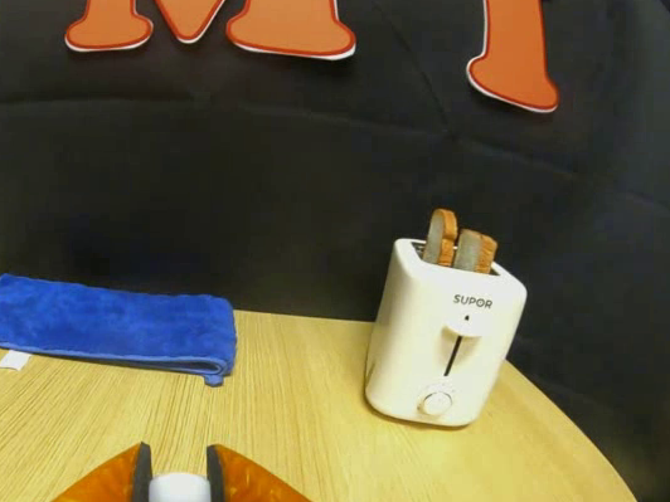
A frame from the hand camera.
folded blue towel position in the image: (105, 325)
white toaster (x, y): (442, 332)
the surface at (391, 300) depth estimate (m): 0.409
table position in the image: (321, 439)
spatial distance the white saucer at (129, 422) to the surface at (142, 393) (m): white saucer not visible
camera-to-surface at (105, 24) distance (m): 0.384
